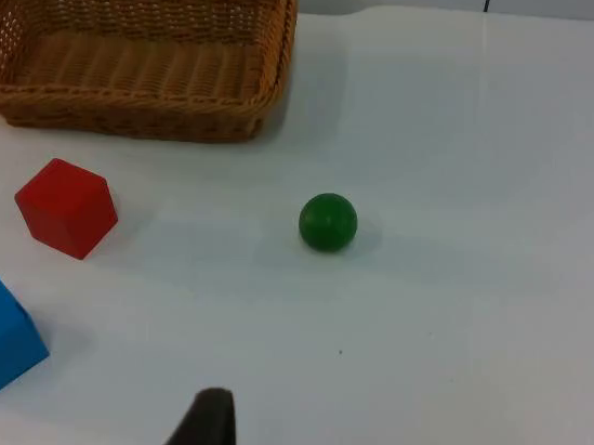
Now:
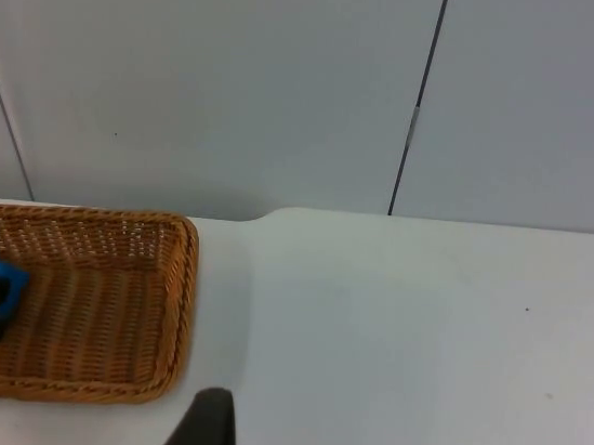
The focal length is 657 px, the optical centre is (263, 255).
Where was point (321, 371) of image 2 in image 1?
[414, 127]
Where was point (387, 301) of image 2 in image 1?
[482, 77]
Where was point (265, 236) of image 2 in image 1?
[359, 28]
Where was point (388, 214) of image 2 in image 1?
[484, 11]
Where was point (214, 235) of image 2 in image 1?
[309, 27]
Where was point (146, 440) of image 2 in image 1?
[245, 170]
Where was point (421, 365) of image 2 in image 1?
[515, 124]
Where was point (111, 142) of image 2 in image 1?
out of view
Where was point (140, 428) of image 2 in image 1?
[239, 161]
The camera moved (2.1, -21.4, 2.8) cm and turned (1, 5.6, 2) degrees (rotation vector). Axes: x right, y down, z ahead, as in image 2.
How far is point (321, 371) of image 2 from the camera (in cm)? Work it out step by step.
Same point in image 1: (414, 127)
Lens distortion: small
With the camera's turn undone = (414, 127) rotated by (-1, -5.6, -2) degrees = (343, 137)
Disparity in y = 137 - 371 = -234 px
Pixels from centre = 137 - 255 = -118 px
Depth = (focal length * move down - pixels from centre * move ahead) / disparity = (657 * (-21.4) - (-118) * 2.8) / (-234) = (-14059.8 - (-330.4)) / (-234) = -13729.4 / (-234) = 58.7 cm
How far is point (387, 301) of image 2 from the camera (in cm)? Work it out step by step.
Same point in image 1: (482, 77)
Lens distortion: small
With the camera's turn undone = (482, 77) rotated by (-1, -5.6, -2) degrees = (406, 88)
Disparity in y = 88 - 301 = -213 px
Pixels from centre = 88 - 255 = -167 px
Depth = (focal length * move down - pixels from centre * move ahead) / disparity = (657 * (-21.4) - (-167) * 2.8) / (-213) = (-14059.8 - (-467.6)) / (-213) = -13592.2 / (-213) = 63.8 cm
